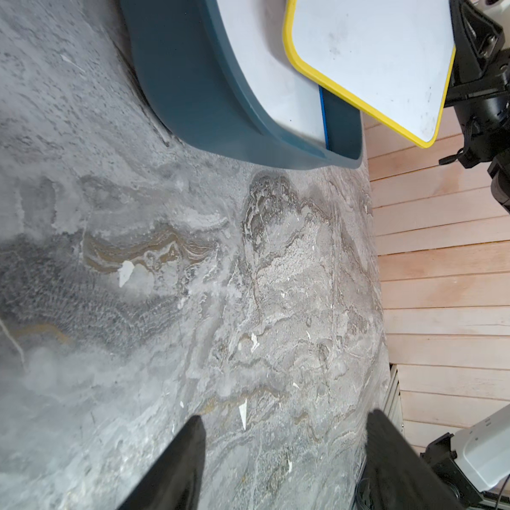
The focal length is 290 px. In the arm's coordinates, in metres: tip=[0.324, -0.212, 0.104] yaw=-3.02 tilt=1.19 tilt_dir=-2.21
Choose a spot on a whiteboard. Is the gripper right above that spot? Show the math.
Whiteboard: pixel (375, 50)
Going straight down, the gripper lands at: (126, 399)
Gap right in the image ≈ 0.089 m
Gap up in the image ≈ 0.225 m
Image right, in the arm's axes = (cos(yaw), sin(yaw)) = (cos(-3.02), sin(-3.02)) = (-0.993, -0.121)
Image up, in the arm's axes = (-sin(yaw), cos(yaw)) = (0.121, -0.993)
Move = gap right · image right + gap up · image up = 0.089 · (-0.993, -0.121) + 0.225 · (0.121, -0.993) = (-0.061, -0.234) m
New position = tip + move = (0.324, -0.212) + (-0.061, -0.234) = (0.263, -0.446) m
Distance to move = √((-0.061)² + (-0.234)²) = 0.242 m
Lined up (within 0.02 m)? 0.242 ≥ 0.02, so no
